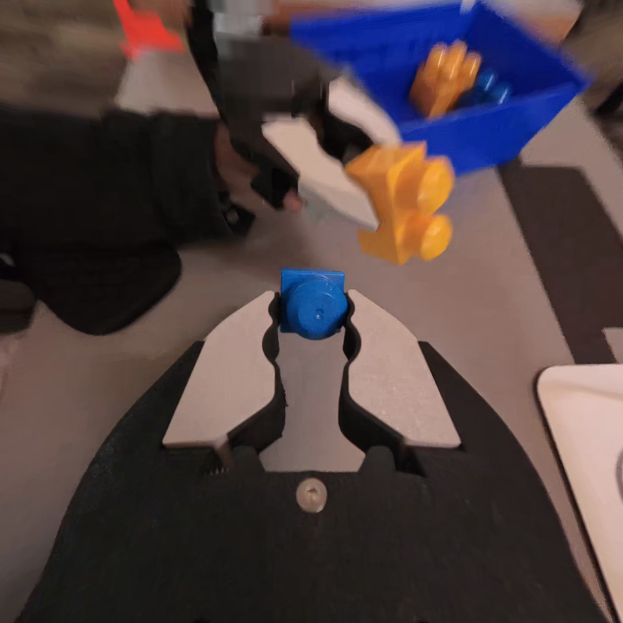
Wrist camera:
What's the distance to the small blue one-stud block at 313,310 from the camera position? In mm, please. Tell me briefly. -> Approximately 109 mm.
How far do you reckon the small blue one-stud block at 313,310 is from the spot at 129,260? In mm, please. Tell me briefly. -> Estimated: 260 mm.
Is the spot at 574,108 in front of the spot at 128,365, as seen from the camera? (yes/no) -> no
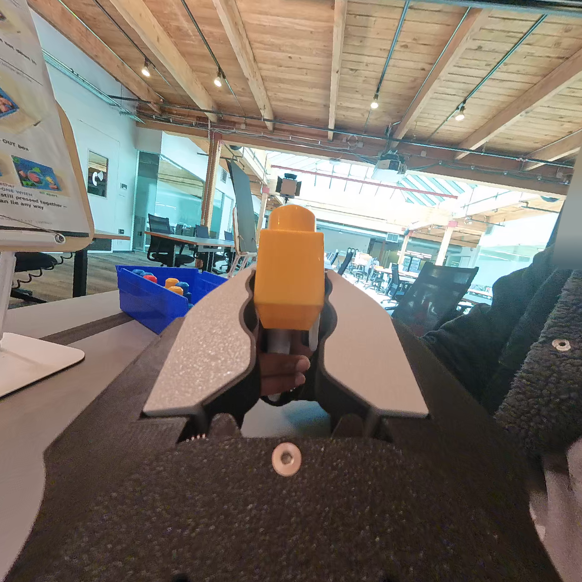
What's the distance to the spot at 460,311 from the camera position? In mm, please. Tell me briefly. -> Approximately 2516 mm.
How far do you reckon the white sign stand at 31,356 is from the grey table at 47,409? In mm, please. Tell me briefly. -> Estimated: 128 mm.
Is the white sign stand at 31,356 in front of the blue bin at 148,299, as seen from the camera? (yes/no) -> yes
